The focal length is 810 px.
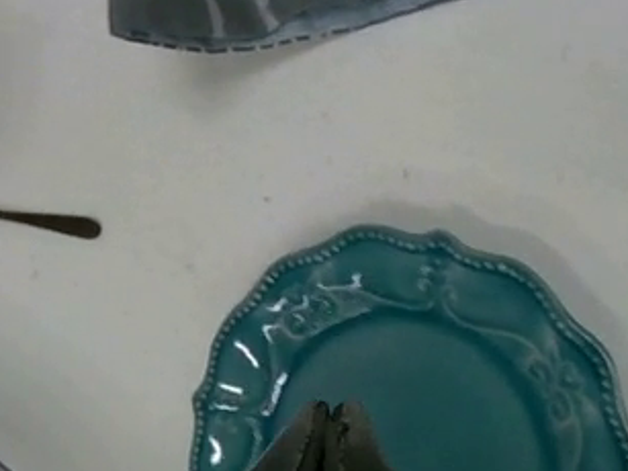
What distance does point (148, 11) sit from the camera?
1.092ft

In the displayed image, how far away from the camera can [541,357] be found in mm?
301

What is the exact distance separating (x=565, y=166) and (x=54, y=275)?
292 mm

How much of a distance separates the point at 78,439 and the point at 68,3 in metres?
0.242

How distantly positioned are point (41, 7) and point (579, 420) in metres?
0.370

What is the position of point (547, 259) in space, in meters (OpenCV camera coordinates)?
(0.093, 0.009, 0.317)

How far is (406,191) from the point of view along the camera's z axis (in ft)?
1.152

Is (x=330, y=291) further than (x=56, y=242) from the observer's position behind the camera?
No

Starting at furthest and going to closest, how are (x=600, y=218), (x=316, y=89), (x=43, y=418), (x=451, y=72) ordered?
1. (x=43, y=418)
2. (x=316, y=89)
3. (x=451, y=72)
4. (x=600, y=218)

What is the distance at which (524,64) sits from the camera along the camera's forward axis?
12.83 inches

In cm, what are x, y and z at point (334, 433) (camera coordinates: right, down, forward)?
(0.3, 3.0, 12.2)

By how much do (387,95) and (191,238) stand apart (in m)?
0.126

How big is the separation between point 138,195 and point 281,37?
12.0 cm

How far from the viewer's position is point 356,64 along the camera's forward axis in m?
0.366

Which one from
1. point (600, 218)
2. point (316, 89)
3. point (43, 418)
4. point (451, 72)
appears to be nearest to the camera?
point (600, 218)

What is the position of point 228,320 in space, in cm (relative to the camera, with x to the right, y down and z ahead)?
(-3.9, 3.9, 37.1)

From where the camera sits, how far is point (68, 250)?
0.460 metres

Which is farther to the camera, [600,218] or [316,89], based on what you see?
[316,89]

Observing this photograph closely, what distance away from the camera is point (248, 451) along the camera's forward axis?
1.222 feet

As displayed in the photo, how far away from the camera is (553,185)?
31.7cm

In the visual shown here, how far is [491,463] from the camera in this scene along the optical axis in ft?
1.044

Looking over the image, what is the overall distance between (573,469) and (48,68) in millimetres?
355
